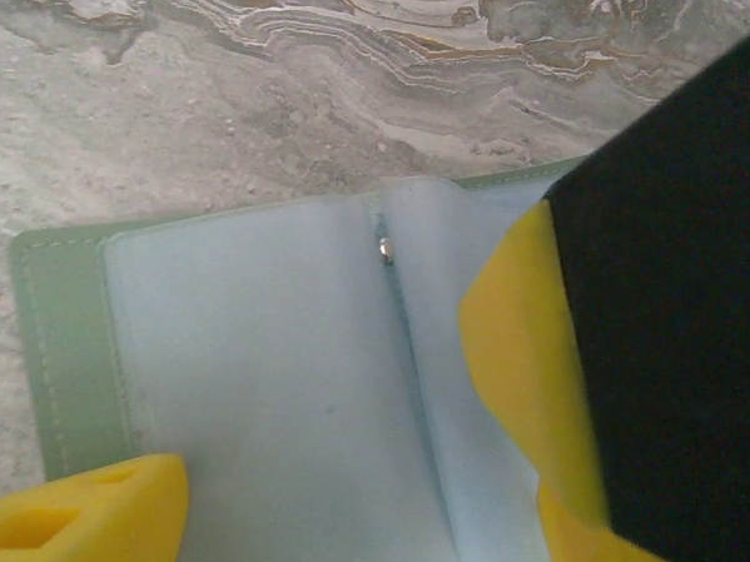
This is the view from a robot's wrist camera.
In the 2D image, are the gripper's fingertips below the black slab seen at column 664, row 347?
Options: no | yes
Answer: yes
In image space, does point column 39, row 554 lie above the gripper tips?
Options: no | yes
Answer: no
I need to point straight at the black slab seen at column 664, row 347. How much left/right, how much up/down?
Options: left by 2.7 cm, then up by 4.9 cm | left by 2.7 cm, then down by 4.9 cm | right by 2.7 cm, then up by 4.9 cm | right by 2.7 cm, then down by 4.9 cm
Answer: right by 2.7 cm, then up by 4.9 cm
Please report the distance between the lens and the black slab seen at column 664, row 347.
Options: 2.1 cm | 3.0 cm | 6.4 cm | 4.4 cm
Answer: 4.4 cm
